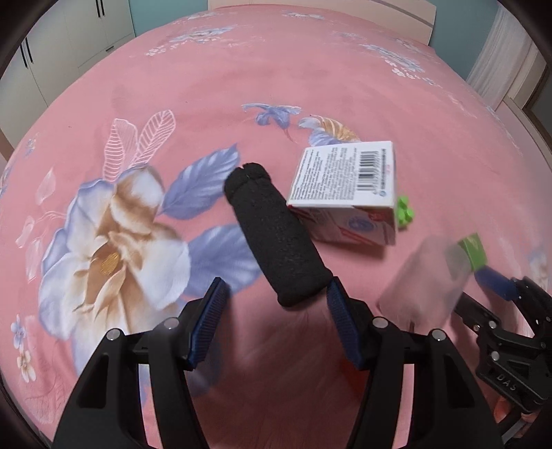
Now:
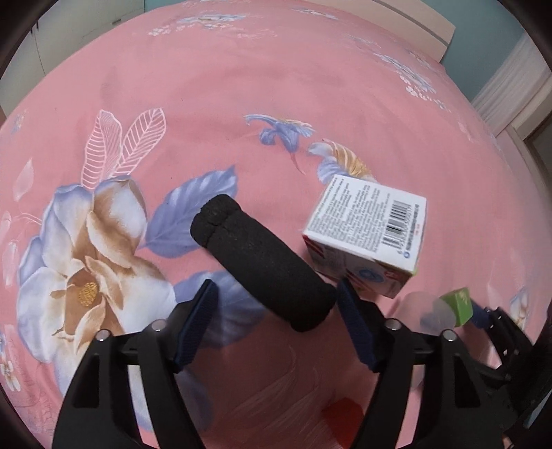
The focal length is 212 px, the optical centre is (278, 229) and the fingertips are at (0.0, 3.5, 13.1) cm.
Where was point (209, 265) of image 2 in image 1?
[219, 221]
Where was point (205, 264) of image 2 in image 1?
[215, 221]
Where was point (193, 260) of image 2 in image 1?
[204, 220]
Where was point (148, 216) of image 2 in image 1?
[164, 190]
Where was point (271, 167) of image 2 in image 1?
[267, 142]
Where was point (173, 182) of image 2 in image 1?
[185, 162]
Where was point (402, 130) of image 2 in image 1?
[388, 105]
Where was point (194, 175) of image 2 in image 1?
[202, 155]
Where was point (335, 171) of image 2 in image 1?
[324, 138]
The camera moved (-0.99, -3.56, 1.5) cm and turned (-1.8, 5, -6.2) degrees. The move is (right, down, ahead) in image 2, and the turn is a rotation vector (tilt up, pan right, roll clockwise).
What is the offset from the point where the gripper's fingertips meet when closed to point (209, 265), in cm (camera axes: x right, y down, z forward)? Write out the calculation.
In image 1: (219, 221)
Lens distortion: small
With the camera's turn undone = (219, 221) rotated by (1.8, -5, 6.2) degrees = (200, 206)
Parallax in y = 206 − 265 = -59 px
Pixels from centre = 206 − 229 = -23 px
Depth = (focal length × move down − pixels from centre × move ahead) / parallax = (212 × (-3.56) − (-23) × 1.5) / (-59) = (-754.72 − (-34.5)) / (-59) = -720.22 / (-59) = 12.2 cm
Right of the camera = (x − centre x) × depth / focal length = (209 − 278) × 12.2 / 212 = -4.0 cm
Down from the camera = (y − centre y) × depth / focal length = (265 − 229) × 12.2 / 212 = 2.1 cm
From the fingertips = (right, down, depth) − fingertips = (-4.0, 2.1, 12.2) − (0.0, 3.5, 13.1) = (-4.0, -1.4, -0.9) cm
Between the fingers? maybe
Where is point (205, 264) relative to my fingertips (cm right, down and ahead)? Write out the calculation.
In image 1: (215, 221)
Lens distortion: small
With the camera's turn undone = (215, 221) rotated by (1.8, -5, 6.2) degrees = (196, 206)
Parallax in y = 206 − 264 = -58 px
Pixels from centre = 206 − 229 = -23 px
Depth = (focal length × move down − pixels from centre × move ahead) / parallax = (212 × (-3.56) − (-23) × 1.5) / (-58) = (-754.72 − (-34.5)) / (-58) = -720.22 / (-58) = 12.4 cm
Right of the camera ≈ -4.5 cm
Down from the camera ≈ 2.1 cm
From the fingertips = (right, down, depth) − fingertips = (-4.5, 2.1, 12.4) − (0.0, 3.5, 13.1) = (-4.5, -1.4, -0.7) cm
Between the fingers? maybe
